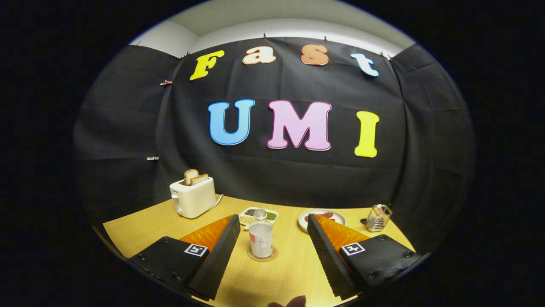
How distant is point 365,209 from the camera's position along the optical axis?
0.572 m

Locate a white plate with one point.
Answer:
(339, 219)

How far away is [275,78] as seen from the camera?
2.351ft

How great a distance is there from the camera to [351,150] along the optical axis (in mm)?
691

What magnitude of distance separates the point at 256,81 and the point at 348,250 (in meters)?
0.935

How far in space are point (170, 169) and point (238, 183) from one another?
2.191 ft

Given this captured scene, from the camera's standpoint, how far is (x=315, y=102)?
0.697 meters

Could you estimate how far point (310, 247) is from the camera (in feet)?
1.073

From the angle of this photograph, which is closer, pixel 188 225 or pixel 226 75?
pixel 188 225

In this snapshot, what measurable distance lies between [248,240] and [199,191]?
32.6 centimetres

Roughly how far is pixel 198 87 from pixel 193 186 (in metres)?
0.851

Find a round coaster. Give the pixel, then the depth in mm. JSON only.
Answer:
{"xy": [271, 256], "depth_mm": 290}

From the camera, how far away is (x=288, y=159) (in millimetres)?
755

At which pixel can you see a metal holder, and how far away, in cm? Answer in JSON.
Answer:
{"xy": [379, 217], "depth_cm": 36.9}

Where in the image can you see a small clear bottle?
[261,236]

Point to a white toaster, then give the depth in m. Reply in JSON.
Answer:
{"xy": [193, 197], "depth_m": 0.494}

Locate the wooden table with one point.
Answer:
(281, 273)

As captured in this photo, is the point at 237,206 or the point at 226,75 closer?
the point at 237,206

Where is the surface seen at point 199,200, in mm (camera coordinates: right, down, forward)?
(-343, 210, 528)

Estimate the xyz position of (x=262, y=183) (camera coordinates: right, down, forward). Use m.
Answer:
(-0.082, 0.164, 0.798)

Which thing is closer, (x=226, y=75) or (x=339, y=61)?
(x=339, y=61)

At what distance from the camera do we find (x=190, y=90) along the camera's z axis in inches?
32.26

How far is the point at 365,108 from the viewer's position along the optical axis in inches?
25.53
